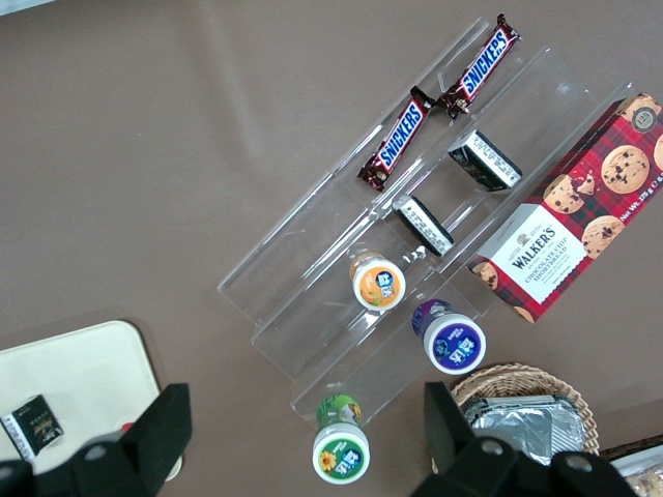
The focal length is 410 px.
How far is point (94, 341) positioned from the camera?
582 millimetres

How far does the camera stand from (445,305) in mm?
412

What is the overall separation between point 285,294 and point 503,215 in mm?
316

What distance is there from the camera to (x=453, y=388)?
0.600 meters

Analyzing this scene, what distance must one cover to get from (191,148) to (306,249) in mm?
208

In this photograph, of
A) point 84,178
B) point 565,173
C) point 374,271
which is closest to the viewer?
point 374,271

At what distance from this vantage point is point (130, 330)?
0.579 meters

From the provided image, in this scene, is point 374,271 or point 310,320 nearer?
point 374,271

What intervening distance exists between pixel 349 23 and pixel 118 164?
364 mm

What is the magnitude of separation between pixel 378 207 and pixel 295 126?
0.159m

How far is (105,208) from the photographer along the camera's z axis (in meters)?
0.564

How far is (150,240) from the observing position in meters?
0.571

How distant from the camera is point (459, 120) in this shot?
1.840 ft

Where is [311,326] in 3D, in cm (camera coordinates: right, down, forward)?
(-3.8, 11.5, 58.4)

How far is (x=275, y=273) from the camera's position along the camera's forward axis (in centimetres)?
58.1

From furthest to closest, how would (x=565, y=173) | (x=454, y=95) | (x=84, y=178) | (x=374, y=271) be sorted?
(x=84, y=178), (x=454, y=95), (x=565, y=173), (x=374, y=271)

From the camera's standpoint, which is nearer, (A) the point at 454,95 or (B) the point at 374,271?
(B) the point at 374,271

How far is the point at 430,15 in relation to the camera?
55.6 centimetres

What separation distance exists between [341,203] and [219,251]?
184mm

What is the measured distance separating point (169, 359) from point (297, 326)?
0.191 meters

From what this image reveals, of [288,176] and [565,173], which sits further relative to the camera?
[288,176]

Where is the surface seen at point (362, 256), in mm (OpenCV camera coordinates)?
(26, 12, 443)

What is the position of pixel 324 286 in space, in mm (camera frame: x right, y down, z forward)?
(-18, 57, 576)
